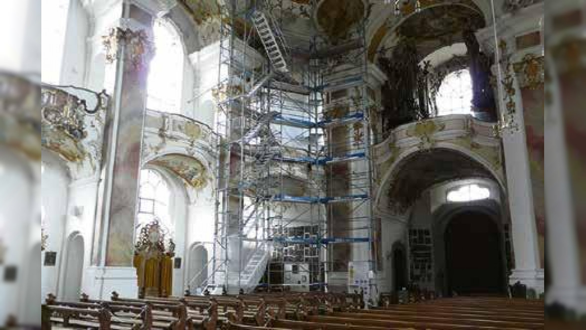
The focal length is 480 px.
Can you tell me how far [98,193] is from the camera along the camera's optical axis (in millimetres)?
10633

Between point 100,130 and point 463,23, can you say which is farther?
point 463,23

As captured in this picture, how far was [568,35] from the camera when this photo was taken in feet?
2.28

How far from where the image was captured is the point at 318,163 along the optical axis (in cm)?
1537

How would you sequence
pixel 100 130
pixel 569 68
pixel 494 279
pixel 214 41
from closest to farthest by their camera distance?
1. pixel 569 68
2. pixel 100 130
3. pixel 214 41
4. pixel 494 279

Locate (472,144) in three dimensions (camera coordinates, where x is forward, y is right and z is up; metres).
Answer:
(13.95, 5.19, 0.58)

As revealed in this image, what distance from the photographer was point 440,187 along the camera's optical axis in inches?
742

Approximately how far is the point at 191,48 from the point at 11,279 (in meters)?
15.4

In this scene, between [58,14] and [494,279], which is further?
[494,279]

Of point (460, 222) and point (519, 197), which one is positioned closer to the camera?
point (519, 197)

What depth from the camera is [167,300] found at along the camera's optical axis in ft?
27.9

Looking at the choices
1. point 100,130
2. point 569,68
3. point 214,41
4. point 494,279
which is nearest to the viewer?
point 569,68

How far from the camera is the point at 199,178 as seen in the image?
14.1m

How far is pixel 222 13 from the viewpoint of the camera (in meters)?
14.8

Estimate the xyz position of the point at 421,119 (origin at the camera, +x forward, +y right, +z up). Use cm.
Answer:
(1487, 396, 139)

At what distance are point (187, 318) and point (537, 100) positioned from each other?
33.8ft

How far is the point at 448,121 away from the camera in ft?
46.8

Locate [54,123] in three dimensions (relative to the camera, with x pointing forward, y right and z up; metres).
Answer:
(10.05, -4.99, 0.87)

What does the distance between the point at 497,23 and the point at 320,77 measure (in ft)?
19.7

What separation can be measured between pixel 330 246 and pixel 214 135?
5.14m

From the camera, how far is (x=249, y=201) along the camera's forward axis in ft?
52.4

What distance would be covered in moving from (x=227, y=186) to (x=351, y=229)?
4.20 m

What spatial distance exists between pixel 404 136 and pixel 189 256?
24.7 feet
